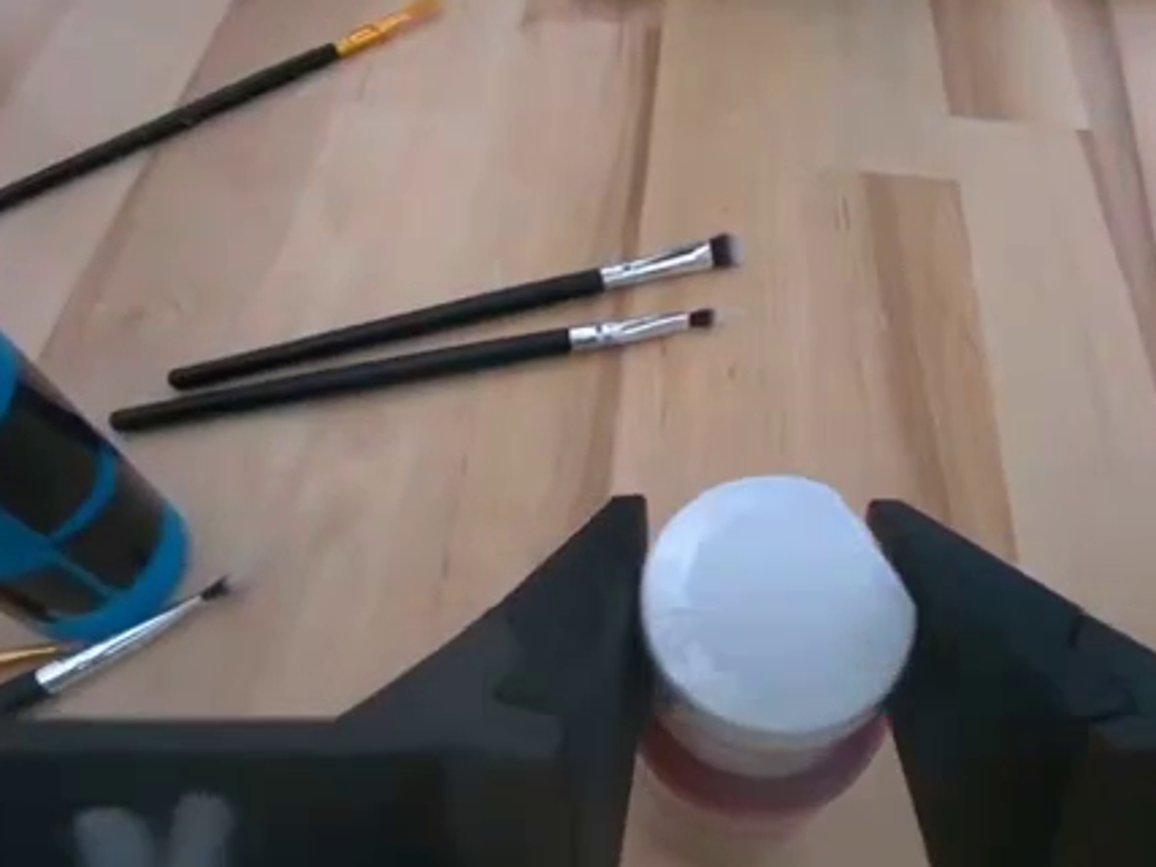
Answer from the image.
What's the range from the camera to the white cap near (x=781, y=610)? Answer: Depth: 8.5 centimetres.
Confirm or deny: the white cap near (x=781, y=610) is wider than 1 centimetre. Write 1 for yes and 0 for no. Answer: 1
